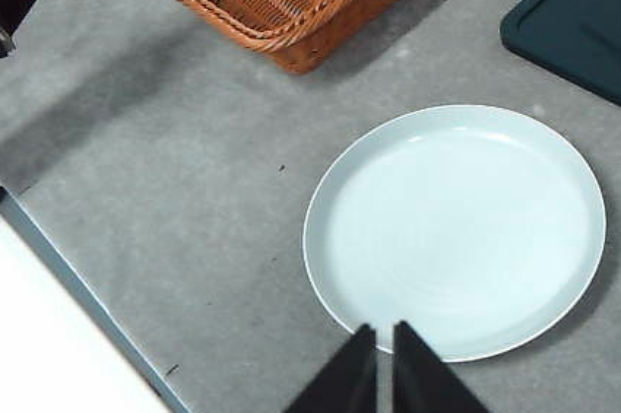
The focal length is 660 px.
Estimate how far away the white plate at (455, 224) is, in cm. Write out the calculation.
Real size: about 18.3 cm
Edges: (309, 207), (600, 255)
Size in pixels = sqrt((600 - 309)^2 + (255 - 207)^2) = 295 px
Depth = focal length * real size / size in pixels = 660 * 18.3 / 295 = 40.9 cm
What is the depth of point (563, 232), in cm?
39.5
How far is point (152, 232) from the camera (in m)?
0.468
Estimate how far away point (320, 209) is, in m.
0.434
